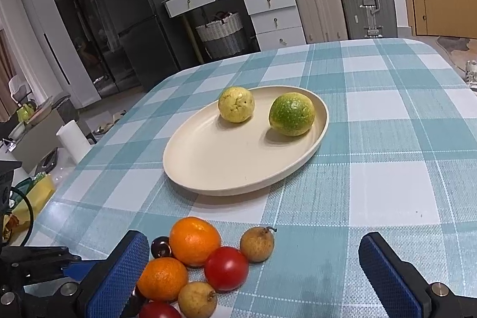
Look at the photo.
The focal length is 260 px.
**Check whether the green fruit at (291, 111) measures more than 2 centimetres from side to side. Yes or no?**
yes

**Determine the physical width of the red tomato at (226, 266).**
3.1 centimetres

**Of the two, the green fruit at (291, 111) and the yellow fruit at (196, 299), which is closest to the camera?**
the yellow fruit

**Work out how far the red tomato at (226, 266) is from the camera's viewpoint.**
16.2 centimetres

